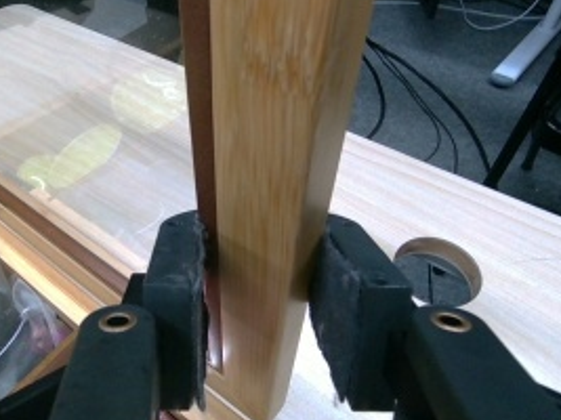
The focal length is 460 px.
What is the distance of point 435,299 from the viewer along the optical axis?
0.280 m

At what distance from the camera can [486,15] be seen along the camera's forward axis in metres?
1.800

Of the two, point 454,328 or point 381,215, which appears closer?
point 454,328

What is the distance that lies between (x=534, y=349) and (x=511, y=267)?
0.171 feet

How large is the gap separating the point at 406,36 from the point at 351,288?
1.786 meters

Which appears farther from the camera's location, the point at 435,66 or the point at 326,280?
the point at 435,66

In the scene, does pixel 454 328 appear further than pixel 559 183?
No

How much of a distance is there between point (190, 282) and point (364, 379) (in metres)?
0.034

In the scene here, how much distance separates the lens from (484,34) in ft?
5.620

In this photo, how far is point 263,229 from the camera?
3.39 inches

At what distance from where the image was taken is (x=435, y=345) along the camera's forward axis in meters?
0.067

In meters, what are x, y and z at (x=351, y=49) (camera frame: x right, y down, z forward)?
(0.010, -0.023, 0.068)

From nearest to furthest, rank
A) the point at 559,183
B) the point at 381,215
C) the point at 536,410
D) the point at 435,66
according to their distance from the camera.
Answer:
the point at 536,410 → the point at 381,215 → the point at 559,183 → the point at 435,66

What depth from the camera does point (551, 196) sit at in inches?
47.59

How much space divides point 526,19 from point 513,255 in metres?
1.792

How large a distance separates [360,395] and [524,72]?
1.695 m

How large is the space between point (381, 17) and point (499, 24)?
1.330 feet

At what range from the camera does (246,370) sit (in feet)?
0.441

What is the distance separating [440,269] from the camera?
29.5 cm

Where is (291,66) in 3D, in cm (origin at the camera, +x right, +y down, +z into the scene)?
(0.1, -2.0, 6.4)

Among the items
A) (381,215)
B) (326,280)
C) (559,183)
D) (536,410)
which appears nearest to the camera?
(536,410)

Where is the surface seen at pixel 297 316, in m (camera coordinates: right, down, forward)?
(0.004, 0.025, 0.109)

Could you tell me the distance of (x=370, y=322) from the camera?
7.7cm
